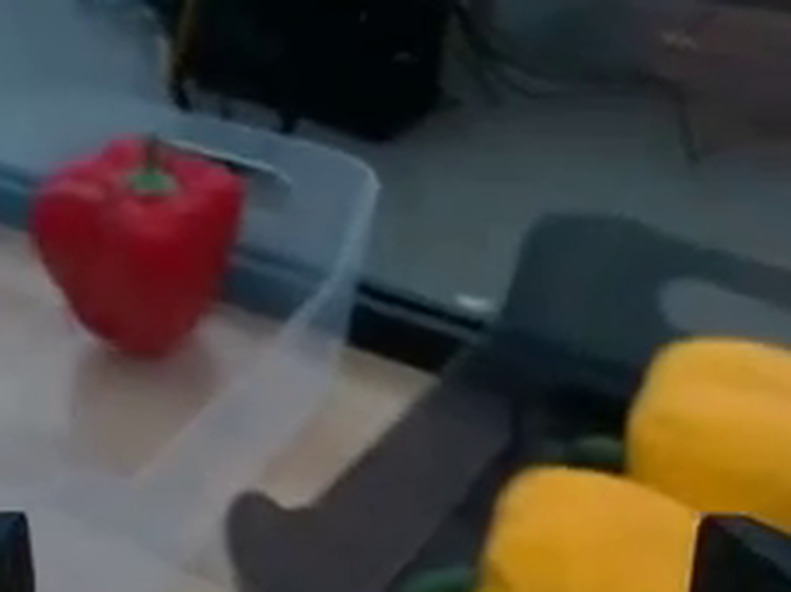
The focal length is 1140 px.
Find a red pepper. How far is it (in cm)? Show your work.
Pixel: (138, 211)
Opposite edges: (37, 207), (223, 277)
Span in the image = √((223 − 37)² + (277 − 207)²) = 199 px
Actual span ≈ 7.0 cm
Distance from the camera = focal length × actual span / span in the image = 1140 × 7.0 / 199 = 40.1 cm
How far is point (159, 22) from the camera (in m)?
3.10
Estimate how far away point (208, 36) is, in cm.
258.6
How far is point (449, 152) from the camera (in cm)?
237.4
